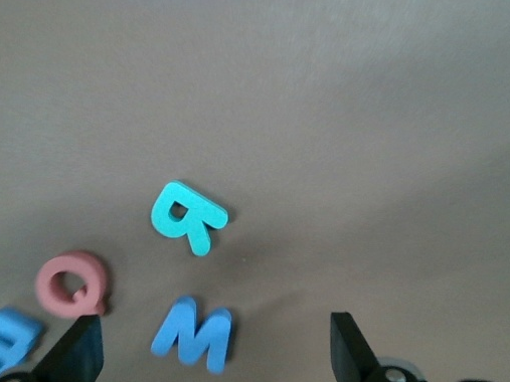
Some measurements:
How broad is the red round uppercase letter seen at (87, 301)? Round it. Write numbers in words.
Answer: three centimetres
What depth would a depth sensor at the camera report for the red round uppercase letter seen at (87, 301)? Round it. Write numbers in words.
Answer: nineteen centimetres
